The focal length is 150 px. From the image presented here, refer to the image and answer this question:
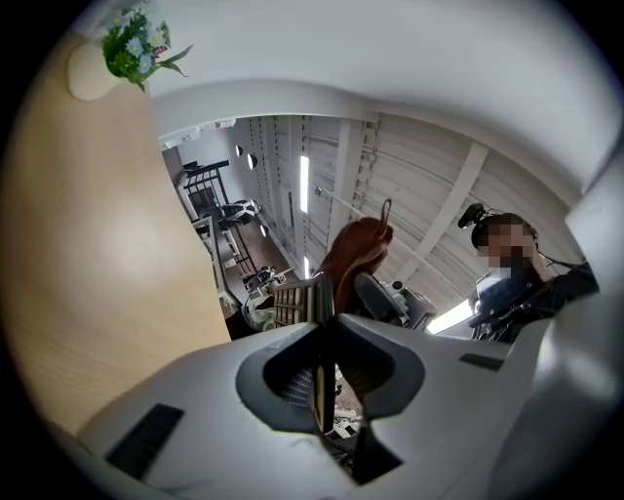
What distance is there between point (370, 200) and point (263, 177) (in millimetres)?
3811

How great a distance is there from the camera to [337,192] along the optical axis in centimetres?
242.6

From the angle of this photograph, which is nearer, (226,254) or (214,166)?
(226,254)

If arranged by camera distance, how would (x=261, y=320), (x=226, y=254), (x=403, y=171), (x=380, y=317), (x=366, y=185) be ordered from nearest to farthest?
(x=380, y=317) → (x=261, y=320) → (x=226, y=254) → (x=403, y=171) → (x=366, y=185)

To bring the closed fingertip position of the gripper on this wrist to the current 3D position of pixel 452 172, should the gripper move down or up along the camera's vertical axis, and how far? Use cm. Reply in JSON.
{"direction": "up", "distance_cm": 85.1}

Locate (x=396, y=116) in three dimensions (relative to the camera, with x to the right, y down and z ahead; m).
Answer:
(0.903, -1.616, 1.393)

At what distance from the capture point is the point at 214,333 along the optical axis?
40.9 cm

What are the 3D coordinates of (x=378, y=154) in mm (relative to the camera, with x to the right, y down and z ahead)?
(781, -1300, 1865)

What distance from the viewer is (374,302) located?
0.190 meters

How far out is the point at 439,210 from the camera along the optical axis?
152.1 cm

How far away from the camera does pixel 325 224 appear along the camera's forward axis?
3515mm

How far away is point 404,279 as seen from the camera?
2124 millimetres

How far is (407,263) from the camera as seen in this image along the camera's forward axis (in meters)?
1.982

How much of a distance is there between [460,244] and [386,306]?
77.77 inches

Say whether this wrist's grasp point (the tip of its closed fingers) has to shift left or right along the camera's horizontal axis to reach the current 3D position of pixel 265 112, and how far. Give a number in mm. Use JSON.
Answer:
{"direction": "left", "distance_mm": 493}

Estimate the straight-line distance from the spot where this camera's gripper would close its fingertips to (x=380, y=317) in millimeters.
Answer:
119

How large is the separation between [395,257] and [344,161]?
1736 mm

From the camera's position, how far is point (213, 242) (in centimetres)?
122.1

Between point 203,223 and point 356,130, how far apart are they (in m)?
2.361

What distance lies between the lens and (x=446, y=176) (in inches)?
51.02

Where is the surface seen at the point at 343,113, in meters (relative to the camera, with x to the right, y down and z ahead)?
(0.207, -1.427, 1.283)

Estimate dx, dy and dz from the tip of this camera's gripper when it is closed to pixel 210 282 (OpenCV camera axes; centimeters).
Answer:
(-58.2, 13.8, 50.8)

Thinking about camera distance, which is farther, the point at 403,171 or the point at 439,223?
the point at 403,171

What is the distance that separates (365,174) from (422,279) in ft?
6.225

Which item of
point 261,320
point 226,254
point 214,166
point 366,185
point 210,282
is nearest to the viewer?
point 210,282

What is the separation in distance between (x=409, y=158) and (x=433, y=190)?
1.639ft
